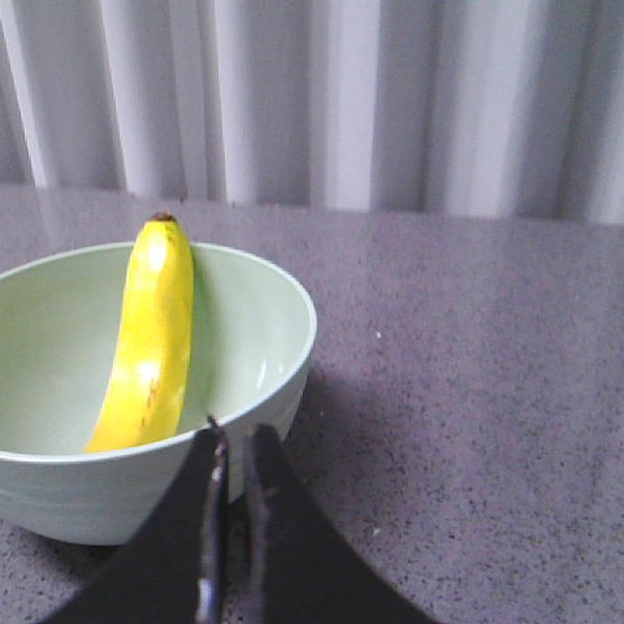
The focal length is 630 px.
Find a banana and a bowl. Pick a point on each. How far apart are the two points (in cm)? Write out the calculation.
Banana: at (148, 377), depth ≈ 33.7 cm
Bowl: at (4, 380), depth ≈ 36.2 cm
Offset across the image ≈ 8.5 cm
Depth offset = 36.2 − 33.7 = 2.5 cm
Total distance = √(offset across the image² + depth offset²) = √(8.5² + 2.5²) = 8.9 cm
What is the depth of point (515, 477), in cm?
33.5
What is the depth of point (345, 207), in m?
0.71
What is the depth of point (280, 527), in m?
0.08
